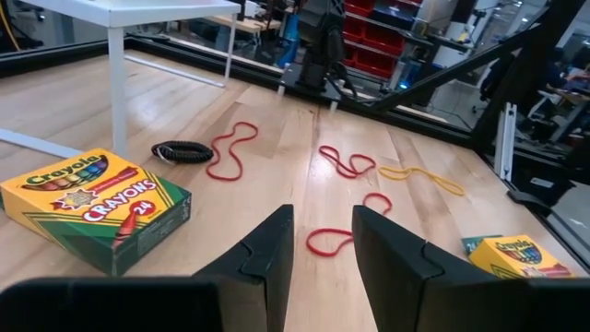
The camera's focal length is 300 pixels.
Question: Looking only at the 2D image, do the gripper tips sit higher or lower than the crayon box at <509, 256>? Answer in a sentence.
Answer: In the 2D image, the gripper tips appear higher than the crayon box at <509, 256>.

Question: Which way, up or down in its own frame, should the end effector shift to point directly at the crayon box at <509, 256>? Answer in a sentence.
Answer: In the gripper's frame, pointing straight at the crayon box at <509, 256> requires the gripper to move down.

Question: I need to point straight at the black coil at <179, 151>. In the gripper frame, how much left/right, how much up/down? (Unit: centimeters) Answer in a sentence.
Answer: To line the gripper up with the black coil at <179, 151> in its own frame, it should move 13.3 cm to the left and 3.3 cm down.

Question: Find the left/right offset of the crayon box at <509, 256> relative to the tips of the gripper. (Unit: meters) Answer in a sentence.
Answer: Relative to the jaws, the side-to-side position of the crayon box at <509, 256> is 0.185 m to the right.

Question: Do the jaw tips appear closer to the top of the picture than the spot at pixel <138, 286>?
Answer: Yes.

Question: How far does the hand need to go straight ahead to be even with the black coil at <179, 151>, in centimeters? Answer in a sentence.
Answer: Along the tool axis, the black coil at <179, 151> sits beyond the tool tip by 19.9 cm.

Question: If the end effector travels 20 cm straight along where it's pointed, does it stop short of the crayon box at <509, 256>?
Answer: no

